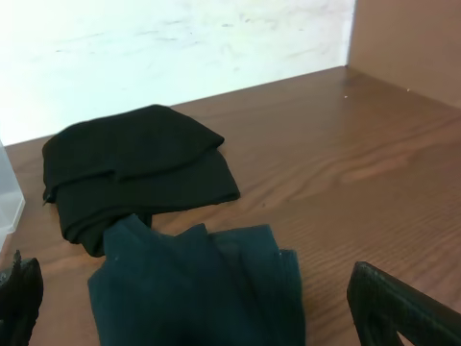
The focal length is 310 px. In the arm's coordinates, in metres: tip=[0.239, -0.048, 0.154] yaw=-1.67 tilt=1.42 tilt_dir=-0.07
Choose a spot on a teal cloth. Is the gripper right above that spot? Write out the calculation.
Teal cloth: pixel (197, 279)
Going straight down, the gripper lands: below the picture
Error right in the picture ≈ -0.018 m
Error up in the picture ≈ 0.096 m
Picture right, in the arm's axes = (cos(yaw), sin(yaw)) = (cos(-1.67), sin(-1.67)) = (-0.099, -0.995)
Picture up, in the arm's axes = (-sin(yaw), cos(yaw)) = (0.995, -0.099)
Move = error right * picture right + error up * picture up = -0.018 * (-0.099, -0.995) + 0.096 * (0.995, -0.099) = (0.097, 0.008) m
Target = tip + move = (0.239, -0.048) + (0.097, 0.008) = (0.336, -0.040) m
Distance to move = sqrt(0.097^2 + 0.008^2) = 0.097 m
Lined up (within 0.02 m)? 0.097 >= 0.02, so no
